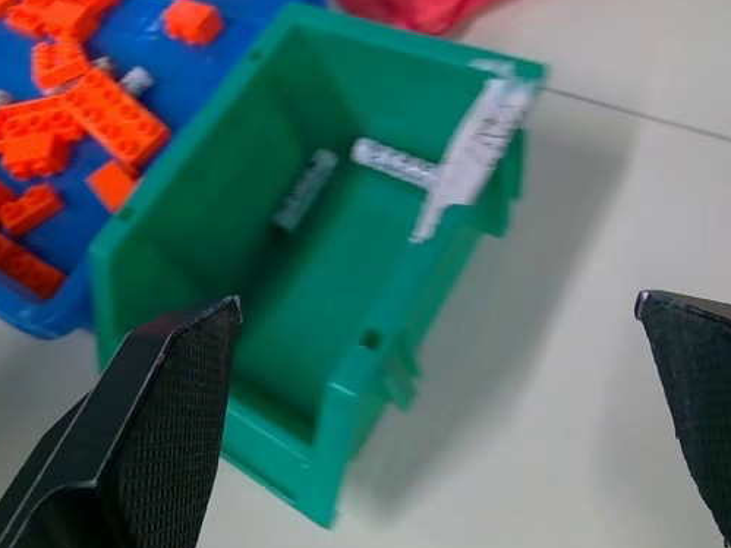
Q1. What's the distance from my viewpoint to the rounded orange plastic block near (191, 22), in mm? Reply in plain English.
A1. In this image, the depth of the rounded orange plastic block near (191, 22) is roughly 350 mm.

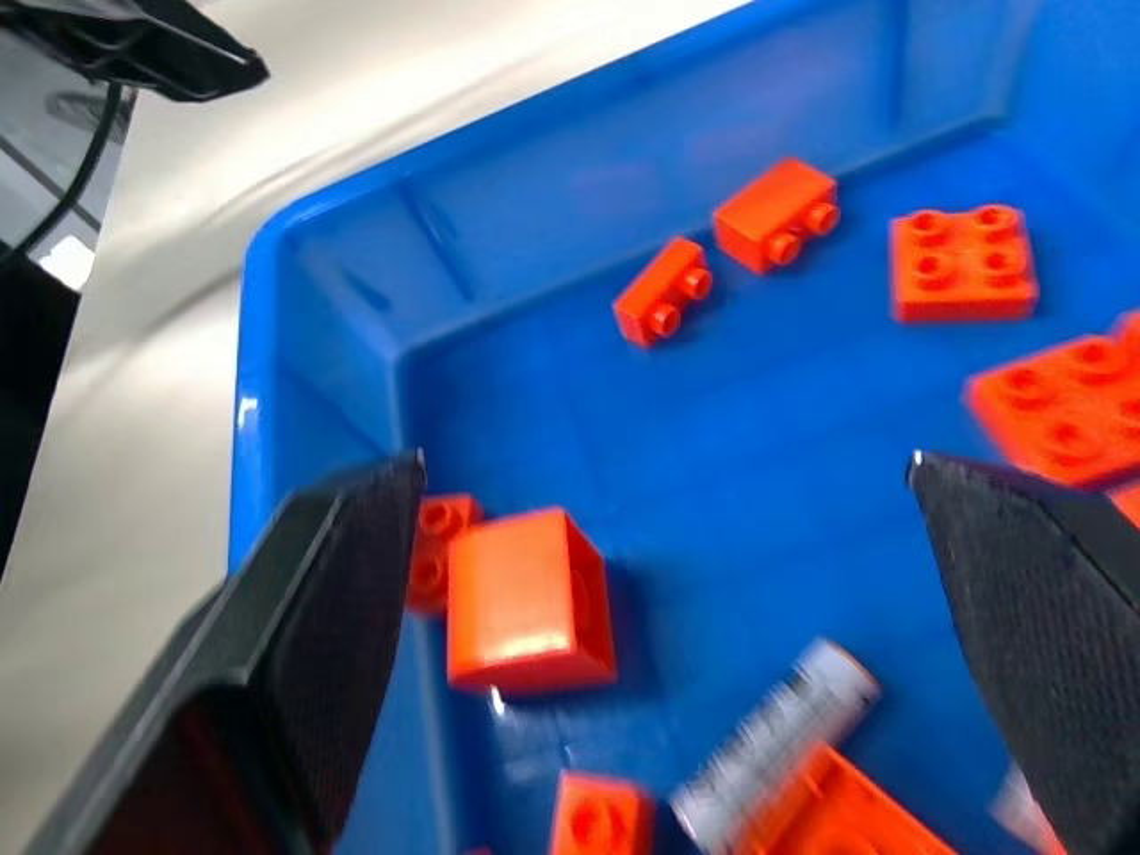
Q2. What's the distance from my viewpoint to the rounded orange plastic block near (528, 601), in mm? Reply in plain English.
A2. In this image, the depth of the rounded orange plastic block near (528, 601) is roughly 152 mm.

